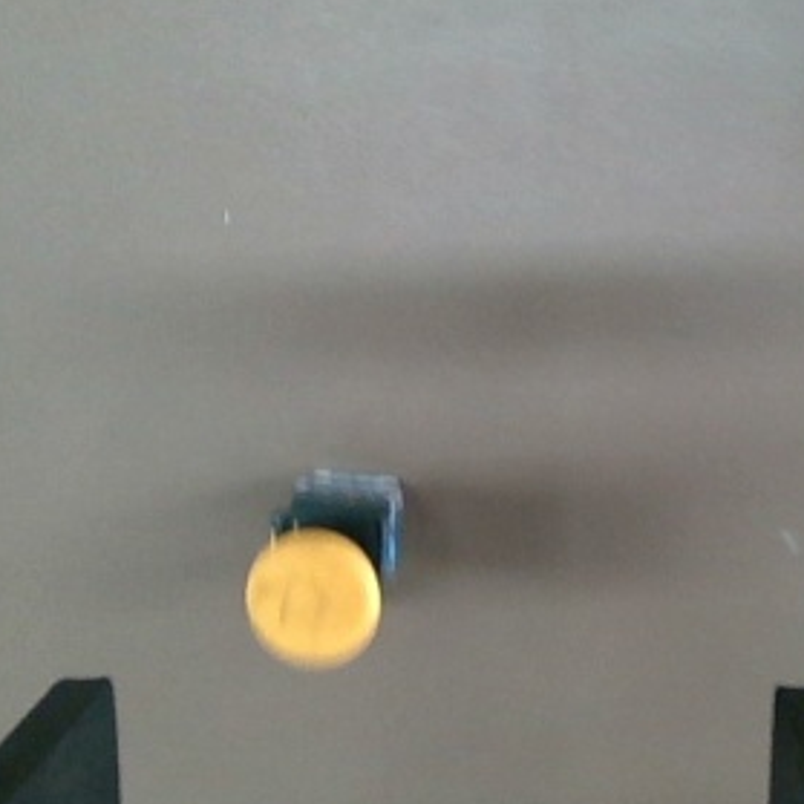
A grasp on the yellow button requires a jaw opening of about 0.038 m.
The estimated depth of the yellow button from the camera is 0.317 m.
